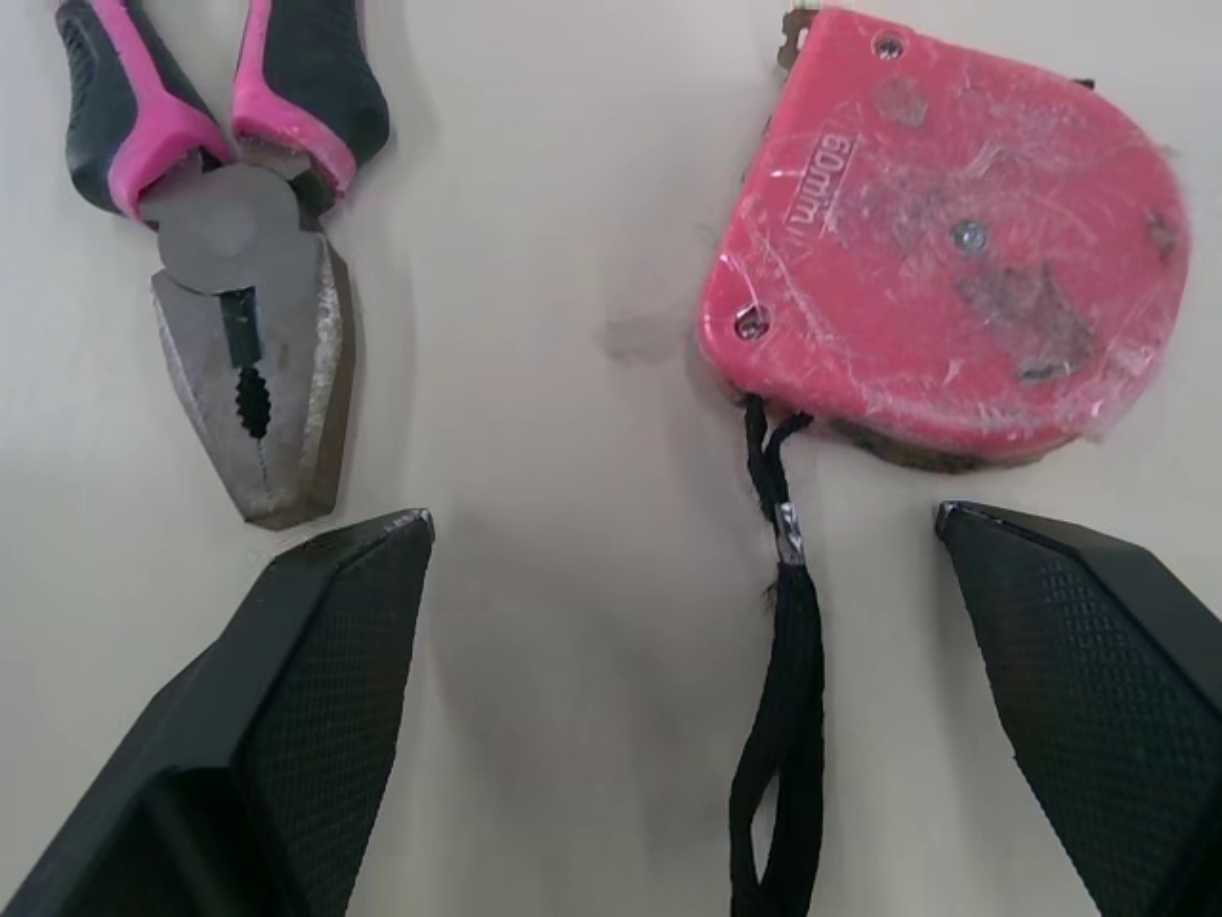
Query: I need the width of the red tape measure @ (955, 316). Report lengths in m. Roughly is fine.
Result: 0.06 m
Query: If I'm looking through this camera, how far away is the red tape measure @ (955, 316), in m? Roughly is fine.
Result: 0.10 m
